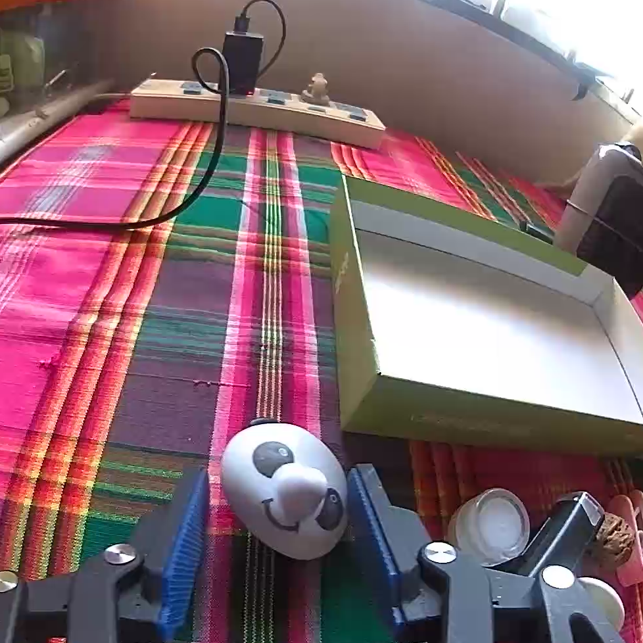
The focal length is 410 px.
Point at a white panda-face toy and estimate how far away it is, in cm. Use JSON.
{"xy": [283, 478], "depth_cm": 10.7}
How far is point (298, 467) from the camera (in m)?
0.109
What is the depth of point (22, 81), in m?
0.294
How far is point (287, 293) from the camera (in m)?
0.192
